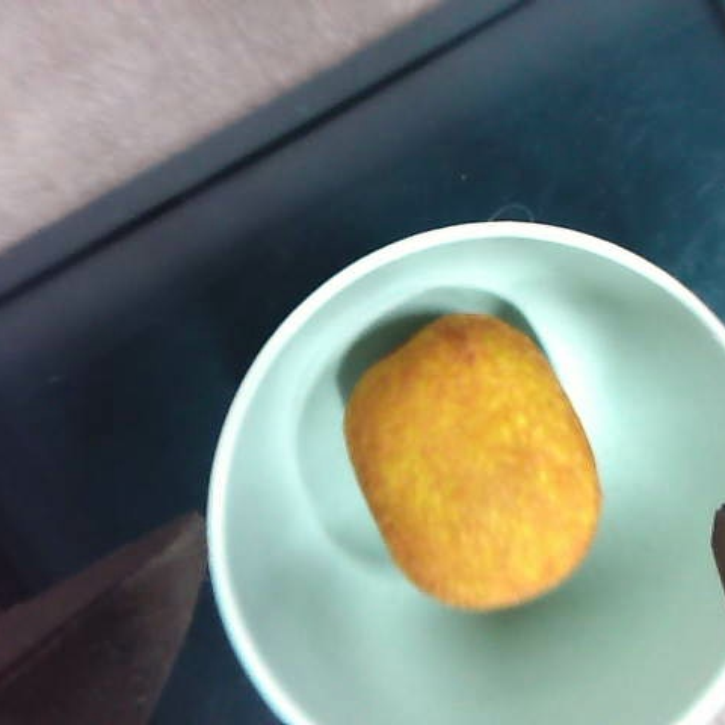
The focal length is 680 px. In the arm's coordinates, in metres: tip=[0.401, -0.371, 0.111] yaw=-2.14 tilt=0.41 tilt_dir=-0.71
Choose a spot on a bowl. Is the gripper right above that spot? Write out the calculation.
Bowl: pixel (339, 642)
Spot straight below the gripper: (459, 502)
Error right in the picture: about -0.028 m
Error up in the picture: about -0.034 m
Picture right, in the arm's axes = (cos(yaw), sin(yaw)) = (cos(-2.14), sin(-2.14)) = (-0.539, -0.842)
Picture up, in the arm's axes = (-sin(yaw), cos(yaw)) = (0.842, -0.539)
Move = error right * picture right + error up * picture up = -0.028 * (-0.539, -0.842) + (-0.034) * (0.842, -0.539) = (-0.014, 0.042) m
Target = tip + move = (0.401, -0.371) + (-0.014, 0.042) = (0.387, -0.329) m
Distance to move = sqrt((-0.014)^2 + 0.042^2) = 0.044 m
Lined up (within 0.02 m)? 0.044 >= 0.02, so no
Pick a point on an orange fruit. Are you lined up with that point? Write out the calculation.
Orange fruit: pixel (470, 452)
Spot straight below the gripper: (459, 502)
Error right in the picture: about 0.002 m
Error up in the picture: about 0.011 m
Picture right, in the arm's axes = (cos(yaw), sin(yaw)) = (cos(-2.14), sin(-2.14)) = (-0.539, -0.842)
Picture up, in the arm's axes = (-sin(yaw), cos(yaw)) = (0.842, -0.539)
Move = error right * picture right + error up * picture up = 0.002 * (-0.539, -0.842) + 0.011 * (0.842, -0.539) = (0.008, -0.008) m
Target = tip + move = (0.401, -0.371) + (0.008, -0.008) = (0.409, -0.379) m
Distance to move = sqrt(0.008^2 + (-0.008)^2) = 0.011 m
Lined up (within 0.02 m)? 0.011 < 0.02, so yes
